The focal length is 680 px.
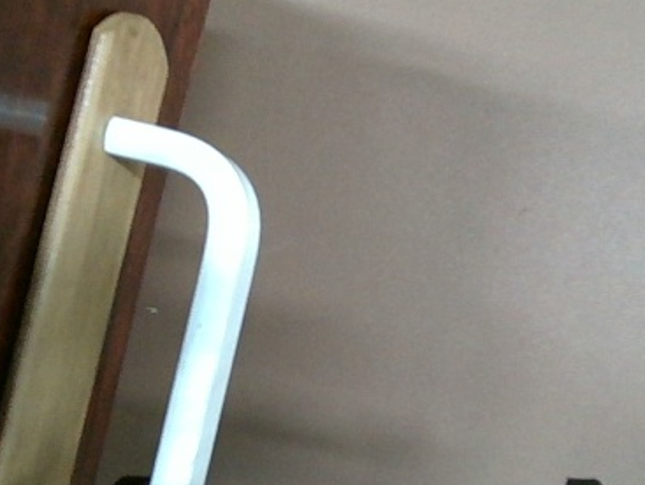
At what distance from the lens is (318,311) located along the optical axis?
0.944ft

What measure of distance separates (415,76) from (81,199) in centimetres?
18.0

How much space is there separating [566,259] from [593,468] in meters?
0.086

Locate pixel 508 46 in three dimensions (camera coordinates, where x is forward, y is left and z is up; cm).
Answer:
(28.1, -7.9, 8.3)

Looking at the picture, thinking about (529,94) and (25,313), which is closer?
(25,313)

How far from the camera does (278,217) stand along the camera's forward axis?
0.961ft

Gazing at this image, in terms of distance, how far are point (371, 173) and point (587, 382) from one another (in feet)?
0.408

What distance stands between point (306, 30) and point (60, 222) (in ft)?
0.608

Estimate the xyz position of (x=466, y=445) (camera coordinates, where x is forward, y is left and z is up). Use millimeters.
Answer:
(274, -59, -84)

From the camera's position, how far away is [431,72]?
0.938 feet

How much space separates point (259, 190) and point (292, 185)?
0.014 meters

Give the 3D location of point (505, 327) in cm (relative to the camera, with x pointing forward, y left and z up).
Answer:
(27.4, -7.5, -3.5)

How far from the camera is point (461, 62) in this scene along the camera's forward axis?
0.931 feet

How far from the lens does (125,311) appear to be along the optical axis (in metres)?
0.168

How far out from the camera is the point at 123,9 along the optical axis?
0.493ft

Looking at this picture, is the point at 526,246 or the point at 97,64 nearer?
the point at 97,64

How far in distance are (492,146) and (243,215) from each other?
17.4 centimetres

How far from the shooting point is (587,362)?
10.52 inches

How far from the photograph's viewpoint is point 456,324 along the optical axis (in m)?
0.277

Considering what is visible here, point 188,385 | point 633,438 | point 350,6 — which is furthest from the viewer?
point 350,6

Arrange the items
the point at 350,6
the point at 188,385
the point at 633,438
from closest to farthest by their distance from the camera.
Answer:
the point at 188,385
the point at 633,438
the point at 350,6

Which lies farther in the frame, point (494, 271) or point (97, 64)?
point (494, 271)

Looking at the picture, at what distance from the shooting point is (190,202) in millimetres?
301
